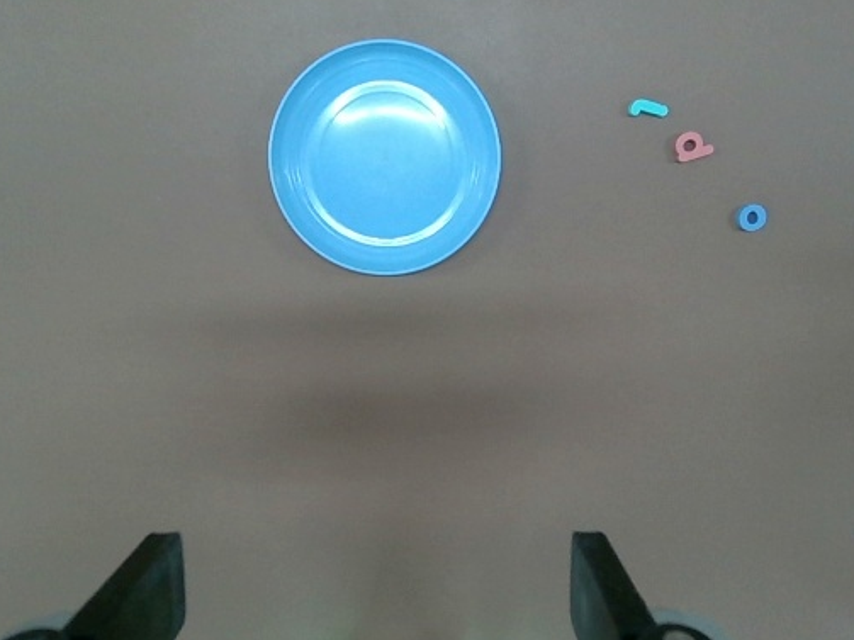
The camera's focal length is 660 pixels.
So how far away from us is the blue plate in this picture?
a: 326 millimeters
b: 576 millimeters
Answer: b
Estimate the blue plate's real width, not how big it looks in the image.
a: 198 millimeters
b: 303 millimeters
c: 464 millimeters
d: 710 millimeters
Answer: a
